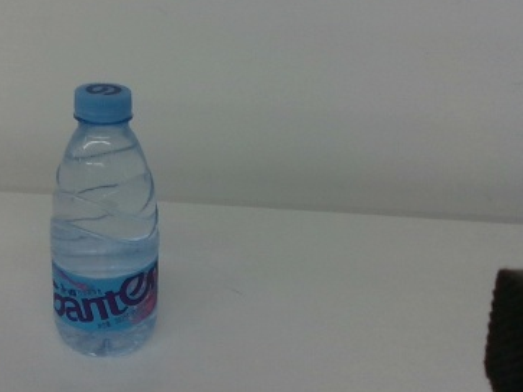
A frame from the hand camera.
Question: If you want to line up with the bottle, is it a left or a right move?
Answer: Left

Question: The bottle — how far ahead of the fingertips along the approach axis?
Answer: ~23.2 centimetres

